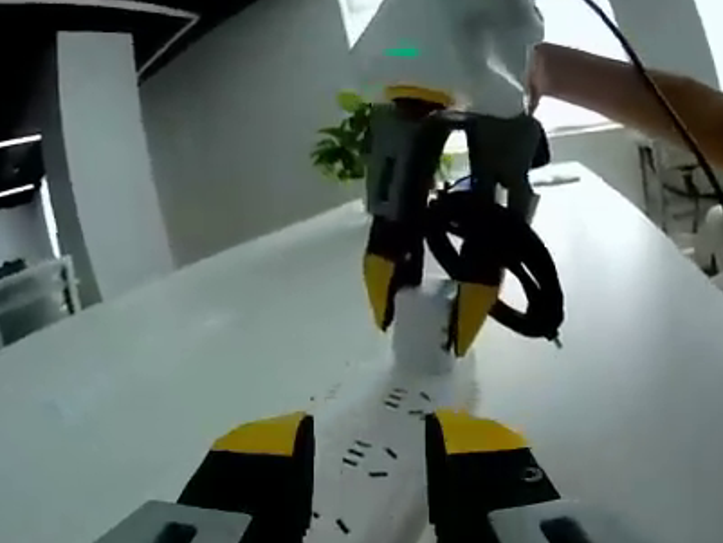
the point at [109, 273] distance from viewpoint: 2.55 m
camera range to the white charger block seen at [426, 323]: 0.21 m
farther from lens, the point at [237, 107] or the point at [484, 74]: the point at [237, 107]
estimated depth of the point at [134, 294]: 0.82 m
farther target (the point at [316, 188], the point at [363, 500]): the point at [316, 188]
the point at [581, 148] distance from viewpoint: 1.87 m
